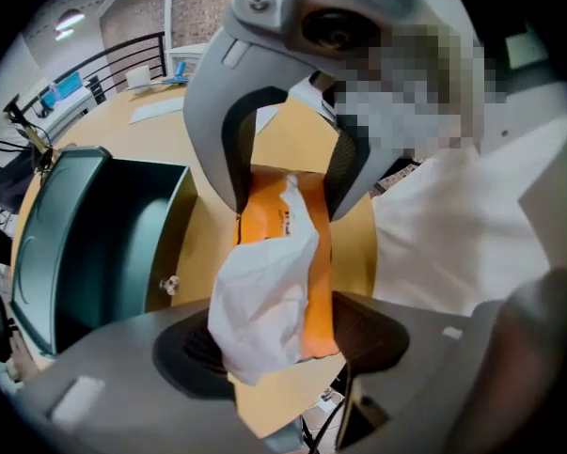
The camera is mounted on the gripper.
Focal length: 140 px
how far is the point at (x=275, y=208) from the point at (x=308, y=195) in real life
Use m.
about 0.026 m
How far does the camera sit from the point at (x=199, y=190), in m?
about 0.166 m
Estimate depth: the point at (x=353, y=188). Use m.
about 0.080 m
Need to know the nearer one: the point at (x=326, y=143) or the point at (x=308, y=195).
the point at (x=308, y=195)
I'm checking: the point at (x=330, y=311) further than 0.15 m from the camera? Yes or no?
no
